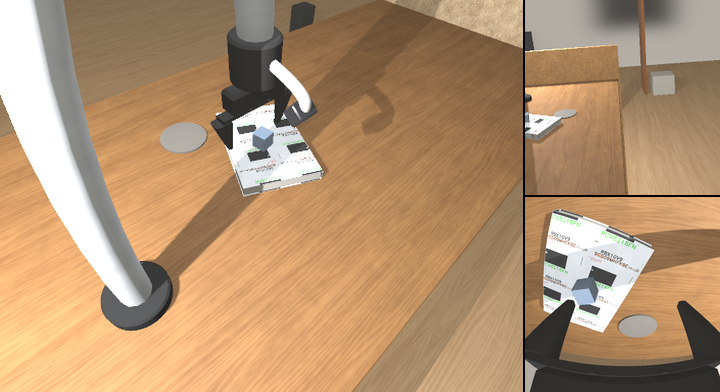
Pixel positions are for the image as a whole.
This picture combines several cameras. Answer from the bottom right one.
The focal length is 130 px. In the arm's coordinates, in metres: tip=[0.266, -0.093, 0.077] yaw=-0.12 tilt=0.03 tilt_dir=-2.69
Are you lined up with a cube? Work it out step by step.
Cube: at (585, 291)
Going straight down, the gripper lands at: (627, 258)
Gap right in the image ≈ -0.058 m
Gap up in the image ≈ -0.037 m
Image right, in the arm's axes = (cos(yaw), sin(yaw)) = (cos(-0.12), sin(-0.12)) = (0.993, -0.120)
Image up, in the arm's axes = (-sin(yaw), cos(yaw)) = (0.120, 0.993)
Move = gap right × image right + gap up × image up = -0.058 × (0.993, -0.120) + (-0.037) × (0.120, 0.993) = (-0.062, -0.030) m
New position = tip + move = (0.266, -0.093) + (-0.062, -0.030) = (0.204, -0.123) m
Distance to move = √((-0.062)² + (-0.030)²) = 0.069 m
Lined up (within 0.02 m)? 0.069 ≥ 0.02, so no
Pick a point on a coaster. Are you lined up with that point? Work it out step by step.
Coaster: at (638, 325)
Going straight down, the gripper lands at: (627, 258)
Gap right in the image ≈ 0.030 m
Gap up in the image ≈ -0.178 m
Image right, in the arm's axes = (cos(yaw), sin(yaw)) = (cos(-0.12), sin(-0.12)) = (0.993, -0.120)
Image up, in the arm's axes = (-sin(yaw), cos(yaw)) = (0.120, 0.993)
Move = gap right × image right + gap up × image up = 0.030 × (0.993, -0.120) + (-0.178) × (0.120, 0.993) = (0.008, -0.180) m
New position = tip + move = (0.266, -0.093) + (0.008, -0.180) = (0.274, -0.273) m
Distance to move = √(0.008² + (-0.180)²) = 0.180 m
Lined up (within 0.02 m)? 0.180 ≥ 0.02, so no
